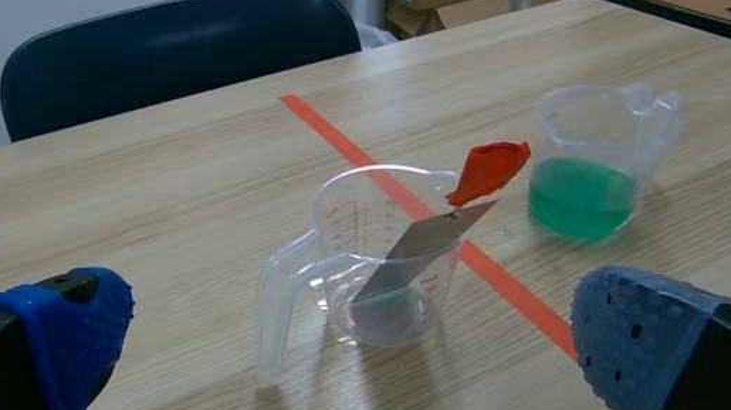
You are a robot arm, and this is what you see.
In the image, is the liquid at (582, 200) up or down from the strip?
Up.
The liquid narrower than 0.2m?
Yes.
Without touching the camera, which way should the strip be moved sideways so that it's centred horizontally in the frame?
Left.
